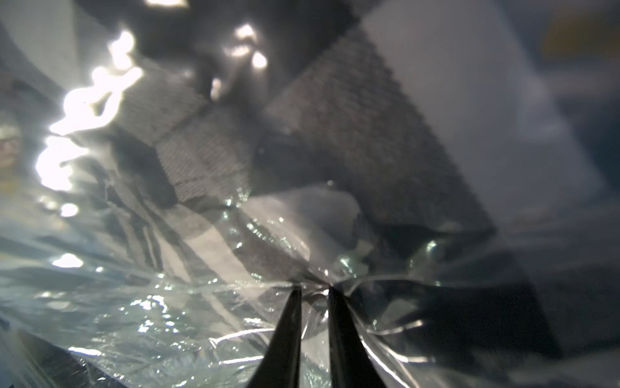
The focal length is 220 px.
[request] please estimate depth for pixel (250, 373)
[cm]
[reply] 16.3
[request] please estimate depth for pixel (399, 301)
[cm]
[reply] 8.5
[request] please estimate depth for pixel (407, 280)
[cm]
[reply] 8.0
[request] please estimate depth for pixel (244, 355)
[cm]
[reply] 15.0
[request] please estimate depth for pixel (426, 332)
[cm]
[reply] 8.8
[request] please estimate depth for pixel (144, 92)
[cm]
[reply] 5.7
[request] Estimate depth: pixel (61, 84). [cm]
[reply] 6.0
